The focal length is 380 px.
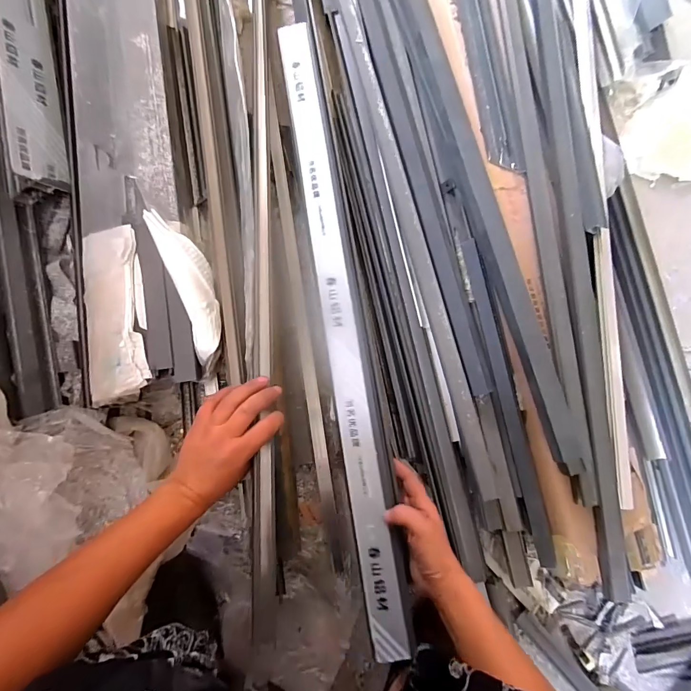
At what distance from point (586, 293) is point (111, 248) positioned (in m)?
0.652

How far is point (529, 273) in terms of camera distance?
578mm

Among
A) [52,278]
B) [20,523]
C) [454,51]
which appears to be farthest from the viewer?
[454,51]

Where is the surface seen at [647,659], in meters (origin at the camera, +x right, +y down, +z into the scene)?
(0.449, 0.466, 0.559)

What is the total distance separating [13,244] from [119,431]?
29.6 centimetres

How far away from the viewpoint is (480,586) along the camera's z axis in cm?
53.4

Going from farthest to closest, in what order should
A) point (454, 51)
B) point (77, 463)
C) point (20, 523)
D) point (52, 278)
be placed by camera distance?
point (454, 51)
point (52, 278)
point (77, 463)
point (20, 523)

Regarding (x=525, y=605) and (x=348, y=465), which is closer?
(x=348, y=465)

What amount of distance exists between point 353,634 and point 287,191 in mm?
667

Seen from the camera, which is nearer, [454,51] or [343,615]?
[343,615]

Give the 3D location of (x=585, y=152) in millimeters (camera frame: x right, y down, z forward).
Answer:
(369, -297, 579)

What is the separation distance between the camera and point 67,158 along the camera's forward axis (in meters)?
0.546

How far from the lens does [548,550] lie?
1.712ft

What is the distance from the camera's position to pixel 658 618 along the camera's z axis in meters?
0.568

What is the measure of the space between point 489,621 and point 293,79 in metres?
0.729

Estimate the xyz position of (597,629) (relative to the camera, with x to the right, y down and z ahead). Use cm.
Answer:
(37.2, 42.0, 55.6)

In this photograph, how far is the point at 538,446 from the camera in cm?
53.7

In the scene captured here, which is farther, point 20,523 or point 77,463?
point 77,463

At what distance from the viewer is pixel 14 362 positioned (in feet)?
1.634

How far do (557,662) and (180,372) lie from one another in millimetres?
655

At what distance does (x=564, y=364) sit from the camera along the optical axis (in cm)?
54.0

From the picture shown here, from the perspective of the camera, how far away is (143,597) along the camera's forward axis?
0.486 m

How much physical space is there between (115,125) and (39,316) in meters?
0.284
